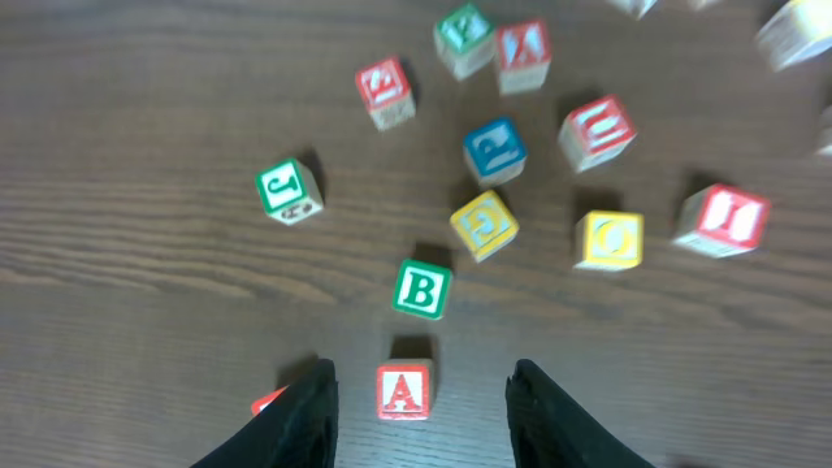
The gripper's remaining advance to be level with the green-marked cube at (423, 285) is 14.1 centimetres.
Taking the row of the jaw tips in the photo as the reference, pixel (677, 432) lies below it.
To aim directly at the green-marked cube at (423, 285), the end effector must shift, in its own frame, down.
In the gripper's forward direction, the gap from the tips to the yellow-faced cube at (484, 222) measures 15.8 centimetres.
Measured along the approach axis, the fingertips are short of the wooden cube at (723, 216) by 14.3 centimetres.
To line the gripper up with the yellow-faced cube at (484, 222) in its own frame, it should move 3.9 centimetres to the right and 3.2 centimetres down.
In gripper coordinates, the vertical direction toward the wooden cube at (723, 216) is down.
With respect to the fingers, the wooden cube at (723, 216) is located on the right.
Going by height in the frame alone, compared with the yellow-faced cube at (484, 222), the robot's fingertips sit lower.
